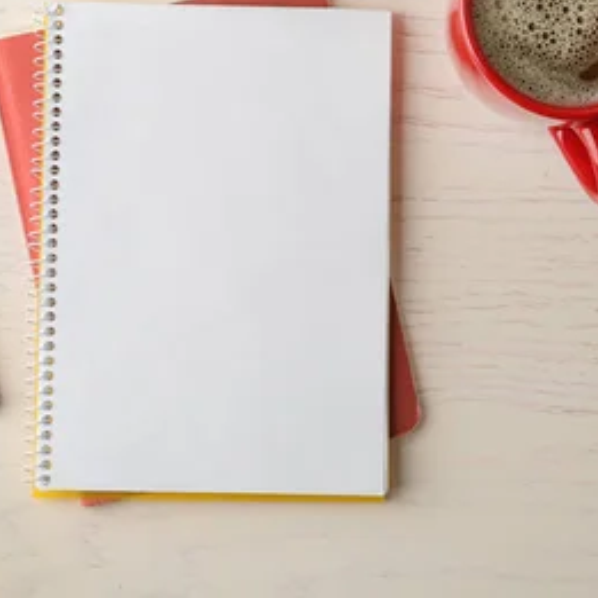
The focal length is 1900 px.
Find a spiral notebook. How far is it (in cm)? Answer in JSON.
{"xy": [211, 253], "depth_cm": 79.3}
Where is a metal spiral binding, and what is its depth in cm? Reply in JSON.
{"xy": [42, 244], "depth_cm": 79.0}
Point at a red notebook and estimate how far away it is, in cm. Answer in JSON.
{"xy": [21, 124], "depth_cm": 80.1}
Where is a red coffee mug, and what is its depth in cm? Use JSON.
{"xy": [596, 120], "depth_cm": 73.3}
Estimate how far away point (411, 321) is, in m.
0.80
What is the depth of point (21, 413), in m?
0.80
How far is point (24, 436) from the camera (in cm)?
79.7
